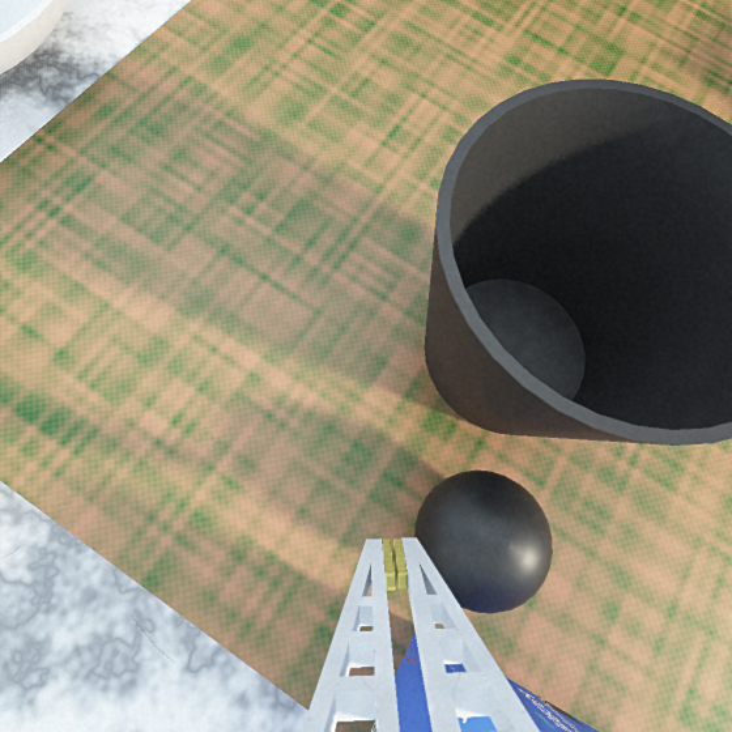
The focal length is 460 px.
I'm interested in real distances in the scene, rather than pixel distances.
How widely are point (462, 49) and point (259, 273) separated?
15.2cm

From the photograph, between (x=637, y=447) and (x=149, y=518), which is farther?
(x=637, y=447)

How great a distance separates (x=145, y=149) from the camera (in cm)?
18.9

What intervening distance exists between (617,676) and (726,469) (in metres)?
0.08

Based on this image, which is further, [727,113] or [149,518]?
[727,113]

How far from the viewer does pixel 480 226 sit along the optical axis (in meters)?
0.15

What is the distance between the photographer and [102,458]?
6.01 inches

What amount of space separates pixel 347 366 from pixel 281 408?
28mm

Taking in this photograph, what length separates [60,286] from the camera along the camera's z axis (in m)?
0.17

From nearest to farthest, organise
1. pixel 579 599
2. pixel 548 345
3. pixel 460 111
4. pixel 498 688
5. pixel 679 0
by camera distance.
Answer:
pixel 498 688 → pixel 579 599 → pixel 548 345 → pixel 460 111 → pixel 679 0

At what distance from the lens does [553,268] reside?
170mm

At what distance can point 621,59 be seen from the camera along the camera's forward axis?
227mm

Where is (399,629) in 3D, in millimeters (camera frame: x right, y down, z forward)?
(11, 83, 145)

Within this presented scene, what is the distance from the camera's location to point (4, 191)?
0.18 m

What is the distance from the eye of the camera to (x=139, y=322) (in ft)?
0.55

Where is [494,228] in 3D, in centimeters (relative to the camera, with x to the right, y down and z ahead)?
(4.2, -4.5, 15.2)

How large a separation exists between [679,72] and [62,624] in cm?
34.4
